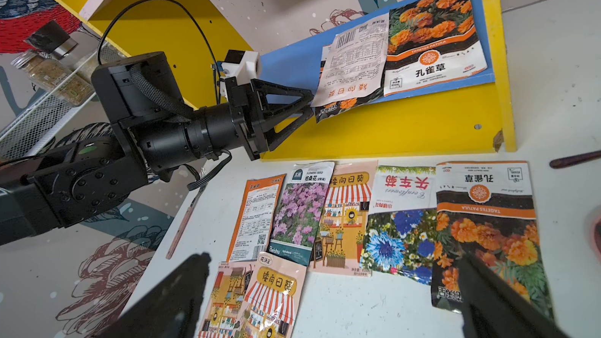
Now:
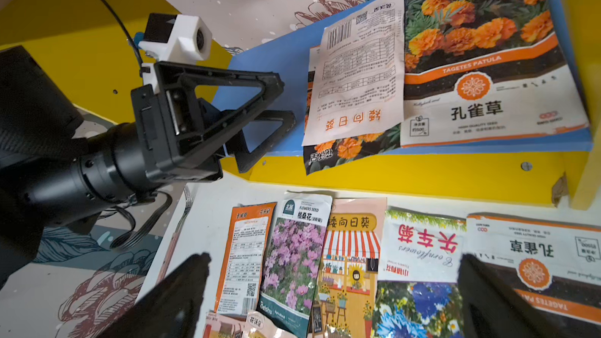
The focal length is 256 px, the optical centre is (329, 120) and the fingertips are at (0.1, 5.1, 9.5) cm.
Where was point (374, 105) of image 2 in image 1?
[363, 81]
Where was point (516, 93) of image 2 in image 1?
[453, 58]
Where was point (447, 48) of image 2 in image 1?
[415, 40]
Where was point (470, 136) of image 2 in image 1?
[426, 83]
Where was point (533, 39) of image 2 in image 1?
[464, 30]
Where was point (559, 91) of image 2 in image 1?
[475, 54]
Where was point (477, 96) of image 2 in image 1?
[431, 62]
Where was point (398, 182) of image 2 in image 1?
[385, 145]
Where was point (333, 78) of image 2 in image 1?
[338, 66]
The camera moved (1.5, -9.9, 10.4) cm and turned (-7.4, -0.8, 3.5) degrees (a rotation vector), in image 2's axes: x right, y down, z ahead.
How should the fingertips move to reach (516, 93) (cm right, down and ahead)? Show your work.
In image 1: (453, 58)
Lens distortion: small
Without the rotation = (453, 58) rotated by (7.4, 0.8, -3.5) degrees = (458, 13)
Parallax in y = 13 - 93 = -80 px
Pixels from centre = 13 - 120 = -107 px
Depth = (focal length · move down - pixels from centre · move ahead) / parallax = (256 · (-9.9) - (-107) · 10.4) / (-80) = (-2534.4 - (-1112.8)) / (-80) = -1421.6 / (-80) = 17.8 cm
Right of the camera = (x - centre x) · depth / focal length = (516 - 329) · 17.8 / 256 = 13.0 cm
Down from the camera = (y - centre y) · depth / focal length = (93 - 120) · 17.8 / 256 = -1.9 cm
Offset = (right, down, depth) - fingertips = (13.0, -1.9, 17.8) - (0.1, 5.1, 9.5) = (12.9, -7.0, 8.3) cm
Between the fingers? no
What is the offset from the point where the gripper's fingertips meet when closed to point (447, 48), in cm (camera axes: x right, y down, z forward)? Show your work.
In image 1: (415, 40)
Lens distortion: small
Without the rotation = (415, 40) rotated by (7.4, 0.8, -3.5) degrees = (417, -4)
Parallax in y = -4 - 48 = -52 px
Pixels from centre = -4 - 120 = -124 px
Depth = (focal length · move down - pixels from centre · move ahead) / parallax = (256 · (-9.9) - (-124) · 10.4) / (-52) = (-2534.4 - (-1289.6)) / (-52) = -1244.8 / (-52) = 23.9 cm
Right of the camera ≈ 11.0 cm
Down from the camera ≈ -6.3 cm
Offset = (right, down, depth) - fingertips = (11.0, -6.3, 23.9) - (0.1, 5.1, 9.5) = (10.9, -11.4, 14.4) cm
Between the fingers? no
